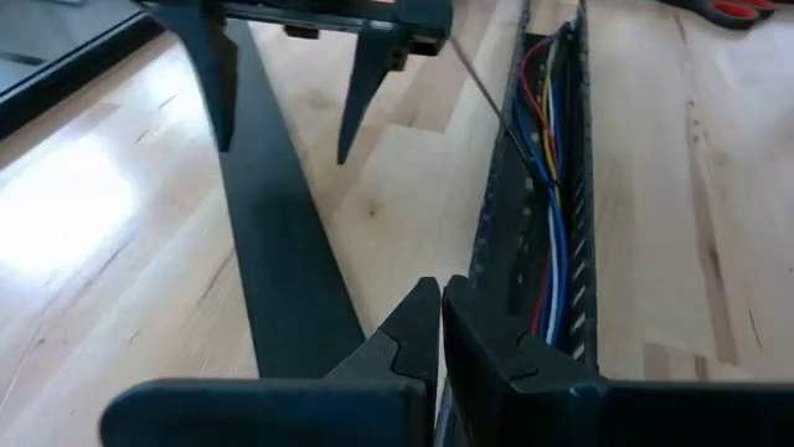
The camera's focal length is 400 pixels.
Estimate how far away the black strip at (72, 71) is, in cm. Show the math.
Real span ≈ 2.8 cm
Edges: (63, 56), (82, 86)
Span in the image = √((82 - 63)² + (86 - 56)²) = 36 px
Distance = focal length · real span / span in the image = 400 · 2.8 / 36 = 31.1 cm
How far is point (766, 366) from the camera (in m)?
0.186
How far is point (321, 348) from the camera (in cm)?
19.4
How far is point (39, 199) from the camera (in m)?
0.260
